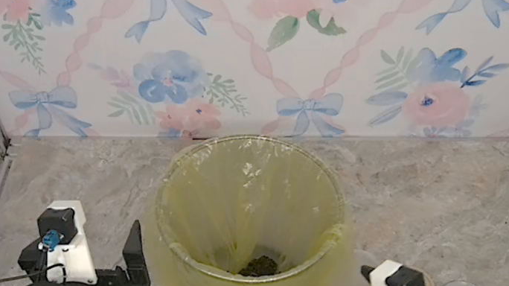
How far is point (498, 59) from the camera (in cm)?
111.5
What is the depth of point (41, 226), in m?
0.55
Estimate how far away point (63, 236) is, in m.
0.56
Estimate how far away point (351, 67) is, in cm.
113.5
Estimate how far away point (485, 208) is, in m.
1.12
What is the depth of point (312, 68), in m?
1.13
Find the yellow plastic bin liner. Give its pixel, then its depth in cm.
(270, 211), 89.6 cm
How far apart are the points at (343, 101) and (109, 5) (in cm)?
52.1
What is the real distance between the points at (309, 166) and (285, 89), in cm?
39.0
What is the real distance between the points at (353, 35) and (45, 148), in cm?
69.5
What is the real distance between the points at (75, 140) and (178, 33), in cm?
35.5
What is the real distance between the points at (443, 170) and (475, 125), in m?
0.16
